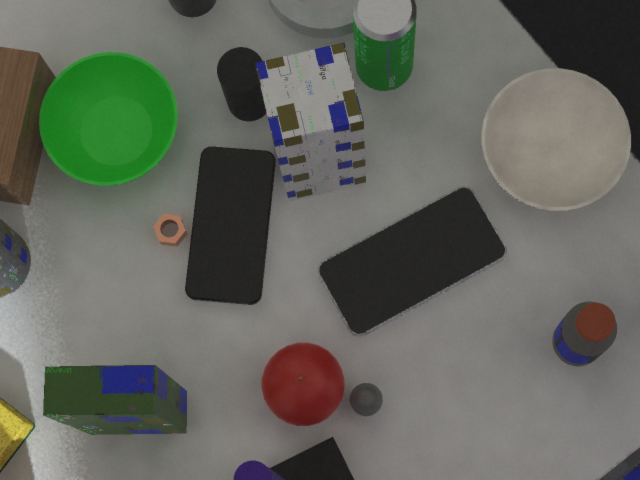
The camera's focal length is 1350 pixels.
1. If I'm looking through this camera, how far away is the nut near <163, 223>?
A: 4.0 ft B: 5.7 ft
A
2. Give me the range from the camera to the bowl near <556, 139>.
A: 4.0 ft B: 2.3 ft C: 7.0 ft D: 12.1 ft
A
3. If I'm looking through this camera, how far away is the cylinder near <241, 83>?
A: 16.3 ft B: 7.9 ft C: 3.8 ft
C
